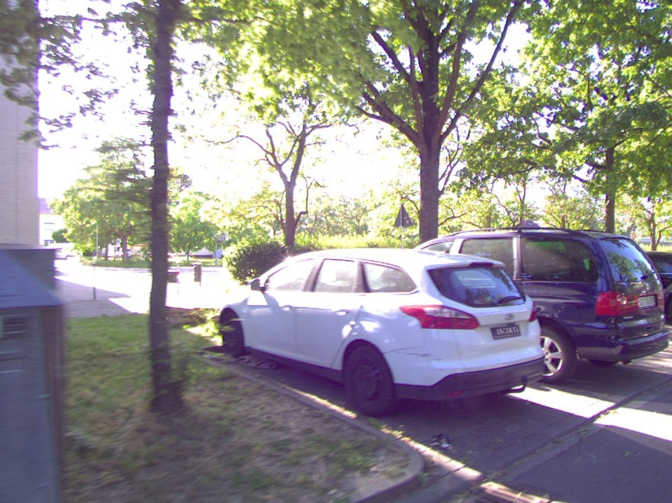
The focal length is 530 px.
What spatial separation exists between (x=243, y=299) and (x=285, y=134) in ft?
46.4

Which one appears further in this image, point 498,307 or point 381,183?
point 381,183

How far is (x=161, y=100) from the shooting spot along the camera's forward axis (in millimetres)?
4208

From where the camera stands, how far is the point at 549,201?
33.1 meters

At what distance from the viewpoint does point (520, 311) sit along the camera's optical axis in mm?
4746

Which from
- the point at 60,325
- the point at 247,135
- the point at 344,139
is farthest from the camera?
the point at 344,139

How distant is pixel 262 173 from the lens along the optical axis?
2333 cm

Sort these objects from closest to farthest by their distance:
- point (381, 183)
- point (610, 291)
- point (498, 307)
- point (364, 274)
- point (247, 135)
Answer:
1. point (498, 307)
2. point (364, 274)
3. point (610, 291)
4. point (247, 135)
5. point (381, 183)

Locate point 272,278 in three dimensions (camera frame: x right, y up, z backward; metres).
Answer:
(-0.78, -0.31, -6.41)

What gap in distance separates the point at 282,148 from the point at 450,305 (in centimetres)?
1916

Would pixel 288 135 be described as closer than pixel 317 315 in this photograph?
No

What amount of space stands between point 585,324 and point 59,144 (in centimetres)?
905

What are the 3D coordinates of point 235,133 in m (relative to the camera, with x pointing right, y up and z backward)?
(-3.60, 4.07, -18.75)

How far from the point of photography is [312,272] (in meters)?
5.73

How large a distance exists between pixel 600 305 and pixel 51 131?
9.76 meters

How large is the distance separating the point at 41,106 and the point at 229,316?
585cm

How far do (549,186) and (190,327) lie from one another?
3045cm

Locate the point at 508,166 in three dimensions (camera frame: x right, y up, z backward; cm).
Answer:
(729, 345, -2225)

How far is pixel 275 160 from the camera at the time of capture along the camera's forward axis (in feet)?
65.6

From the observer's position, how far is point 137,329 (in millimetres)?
8503

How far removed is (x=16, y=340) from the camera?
6904 mm

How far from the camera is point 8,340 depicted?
7121 millimetres

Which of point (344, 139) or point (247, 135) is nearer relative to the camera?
point (247, 135)
